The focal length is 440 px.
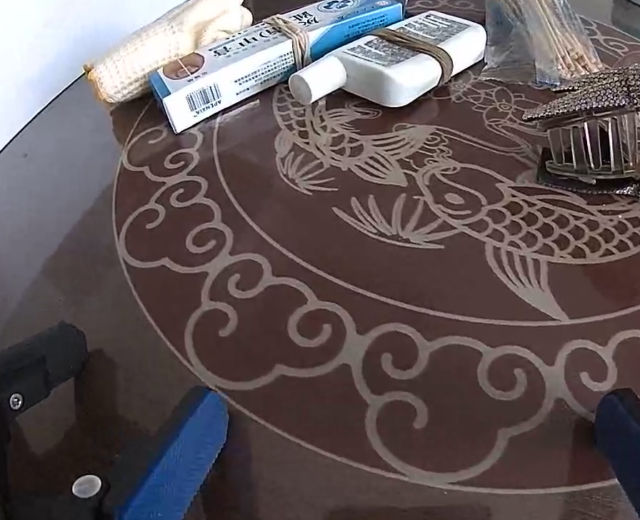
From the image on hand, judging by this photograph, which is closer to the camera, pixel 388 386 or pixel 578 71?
pixel 388 386

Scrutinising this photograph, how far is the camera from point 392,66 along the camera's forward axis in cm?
17.8

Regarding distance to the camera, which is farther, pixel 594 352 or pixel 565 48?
pixel 565 48

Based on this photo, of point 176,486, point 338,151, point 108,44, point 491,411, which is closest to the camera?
point 176,486

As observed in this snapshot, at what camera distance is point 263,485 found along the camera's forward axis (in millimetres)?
106

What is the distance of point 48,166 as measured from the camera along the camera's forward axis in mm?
223

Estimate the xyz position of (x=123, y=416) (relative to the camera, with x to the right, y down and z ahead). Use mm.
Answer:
(-65, 48, 124)

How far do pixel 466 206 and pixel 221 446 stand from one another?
0.373 feet

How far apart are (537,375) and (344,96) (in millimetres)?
155

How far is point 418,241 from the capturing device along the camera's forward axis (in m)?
0.145

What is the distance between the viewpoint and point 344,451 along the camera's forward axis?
10.8 cm

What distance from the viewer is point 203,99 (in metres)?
0.202

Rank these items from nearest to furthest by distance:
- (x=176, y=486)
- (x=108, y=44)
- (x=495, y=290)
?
(x=176, y=486), (x=495, y=290), (x=108, y=44)

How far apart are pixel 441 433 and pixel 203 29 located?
231 mm

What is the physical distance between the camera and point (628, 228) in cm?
13.3

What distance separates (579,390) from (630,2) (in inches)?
15.00

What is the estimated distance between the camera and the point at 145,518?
7.1cm

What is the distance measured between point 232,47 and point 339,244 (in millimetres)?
134

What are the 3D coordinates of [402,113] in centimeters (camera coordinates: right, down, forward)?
(3.6, -6.7, 19.0)

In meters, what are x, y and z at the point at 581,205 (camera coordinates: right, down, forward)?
(0.097, -0.021, 0.143)

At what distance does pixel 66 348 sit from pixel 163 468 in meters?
0.068

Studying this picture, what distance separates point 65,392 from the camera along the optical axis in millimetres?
132

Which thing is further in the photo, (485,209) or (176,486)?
(485,209)
